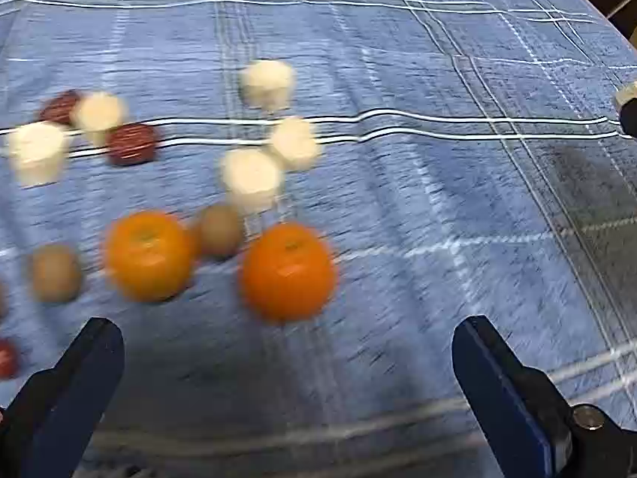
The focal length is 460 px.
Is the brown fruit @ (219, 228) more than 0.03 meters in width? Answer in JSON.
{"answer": false}
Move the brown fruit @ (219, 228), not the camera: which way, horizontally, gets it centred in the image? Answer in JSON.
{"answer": "right"}
